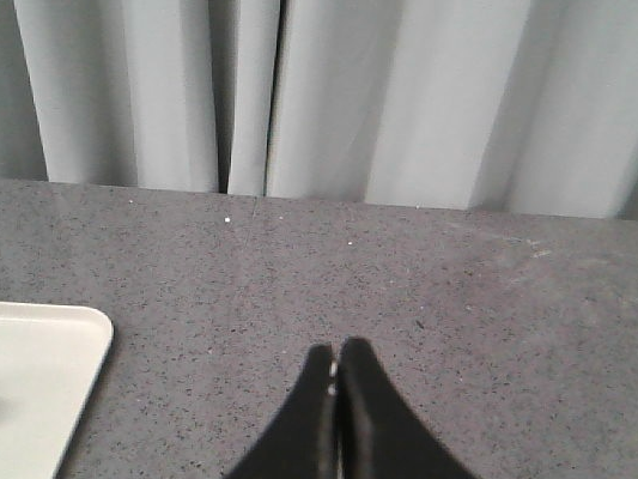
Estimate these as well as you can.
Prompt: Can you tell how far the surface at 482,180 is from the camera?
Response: 66.4 centimeters

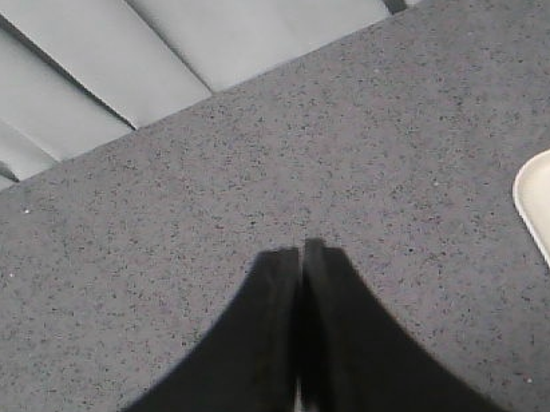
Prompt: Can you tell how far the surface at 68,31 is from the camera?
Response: 53.1 centimeters

